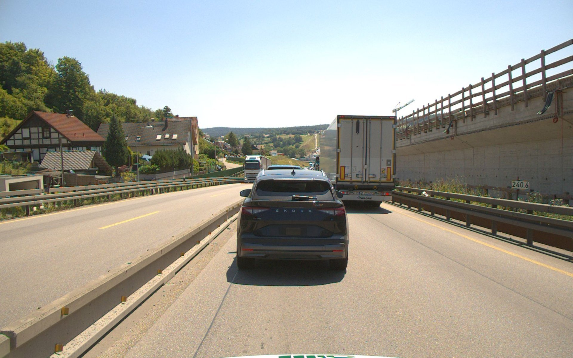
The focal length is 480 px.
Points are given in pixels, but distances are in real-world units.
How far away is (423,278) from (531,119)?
43.3 feet

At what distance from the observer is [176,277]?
7.32m

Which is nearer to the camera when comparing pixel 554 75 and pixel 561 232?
pixel 561 232

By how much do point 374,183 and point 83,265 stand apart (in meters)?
14.3

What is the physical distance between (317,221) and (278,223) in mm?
569

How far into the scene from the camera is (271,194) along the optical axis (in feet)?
23.2

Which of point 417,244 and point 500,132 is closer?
point 417,244

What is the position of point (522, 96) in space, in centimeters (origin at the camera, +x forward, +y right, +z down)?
(1854, 891, -291)

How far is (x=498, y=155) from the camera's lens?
23.2m

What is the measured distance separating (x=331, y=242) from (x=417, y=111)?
91.3 ft

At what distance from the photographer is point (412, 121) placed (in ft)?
112

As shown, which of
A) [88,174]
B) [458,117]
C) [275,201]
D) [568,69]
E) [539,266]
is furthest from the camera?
[88,174]

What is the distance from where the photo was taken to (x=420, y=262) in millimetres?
8675

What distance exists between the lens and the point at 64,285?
685 centimetres

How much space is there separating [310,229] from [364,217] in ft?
35.9

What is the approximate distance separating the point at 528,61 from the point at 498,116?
341 cm

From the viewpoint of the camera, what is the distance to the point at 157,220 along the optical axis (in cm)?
1616

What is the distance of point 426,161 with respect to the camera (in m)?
35.7

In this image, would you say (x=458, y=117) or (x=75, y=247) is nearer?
(x=75, y=247)

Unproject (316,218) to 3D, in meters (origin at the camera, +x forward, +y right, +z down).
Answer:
(6.93, 0.37, 0.58)

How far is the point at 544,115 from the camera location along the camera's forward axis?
17020 mm

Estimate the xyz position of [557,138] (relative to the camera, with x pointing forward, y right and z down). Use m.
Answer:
(18.11, 10.01, -1.35)

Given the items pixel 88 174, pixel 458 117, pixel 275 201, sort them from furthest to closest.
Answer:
pixel 88 174 > pixel 458 117 > pixel 275 201
